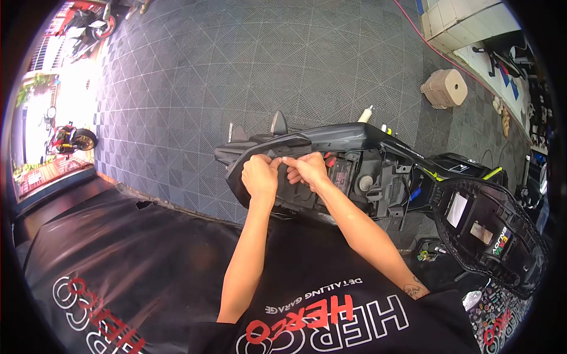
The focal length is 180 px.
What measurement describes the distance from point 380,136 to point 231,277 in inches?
22.82

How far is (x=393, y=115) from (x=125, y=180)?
2.99 meters

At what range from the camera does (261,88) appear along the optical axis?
1.25m

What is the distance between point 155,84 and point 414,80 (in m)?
2.36

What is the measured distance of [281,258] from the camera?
1.274ft

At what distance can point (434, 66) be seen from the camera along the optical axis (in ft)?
3.01

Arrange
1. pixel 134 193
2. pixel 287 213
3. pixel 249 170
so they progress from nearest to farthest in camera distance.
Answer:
pixel 249 170 < pixel 287 213 < pixel 134 193

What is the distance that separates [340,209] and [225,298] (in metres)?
0.29

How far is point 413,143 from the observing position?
3.845 feet

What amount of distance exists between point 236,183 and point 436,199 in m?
0.77

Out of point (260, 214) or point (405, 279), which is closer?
point (405, 279)

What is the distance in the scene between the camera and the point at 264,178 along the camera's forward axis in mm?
390

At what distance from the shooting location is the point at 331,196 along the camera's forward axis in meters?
0.38

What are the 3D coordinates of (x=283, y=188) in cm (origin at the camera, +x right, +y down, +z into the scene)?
(-0.2, 4.0, 50.9)

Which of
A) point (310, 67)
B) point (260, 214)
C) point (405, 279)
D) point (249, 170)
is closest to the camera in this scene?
point (405, 279)

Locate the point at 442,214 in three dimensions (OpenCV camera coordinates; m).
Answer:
(0.617, 0.159, 0.496)

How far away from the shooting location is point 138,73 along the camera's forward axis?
1.28 metres

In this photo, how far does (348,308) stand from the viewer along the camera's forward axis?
0.18 m

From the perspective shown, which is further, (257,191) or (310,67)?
(310,67)

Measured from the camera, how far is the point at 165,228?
50.21 inches

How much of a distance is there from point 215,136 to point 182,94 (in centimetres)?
54.3

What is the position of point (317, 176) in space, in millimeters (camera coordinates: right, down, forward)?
(73, 6, 402)
